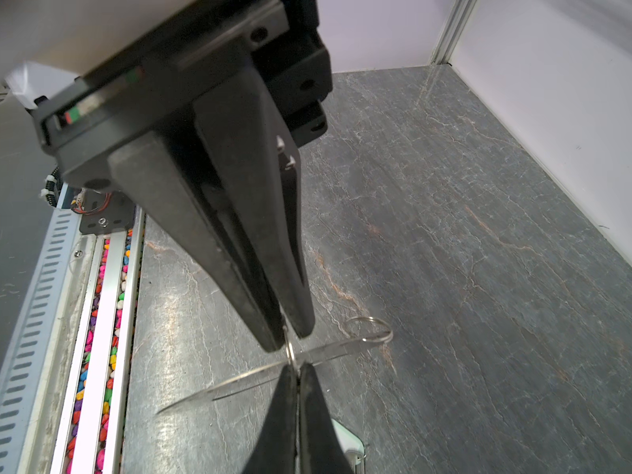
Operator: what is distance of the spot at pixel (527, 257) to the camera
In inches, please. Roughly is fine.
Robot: 17 inches
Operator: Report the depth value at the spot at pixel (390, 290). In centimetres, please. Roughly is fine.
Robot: 37 centimetres
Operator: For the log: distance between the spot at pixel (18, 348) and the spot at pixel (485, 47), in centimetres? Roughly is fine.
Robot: 97 centimetres
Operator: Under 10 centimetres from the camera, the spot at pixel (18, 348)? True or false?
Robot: false
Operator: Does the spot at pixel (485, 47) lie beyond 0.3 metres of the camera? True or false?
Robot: true
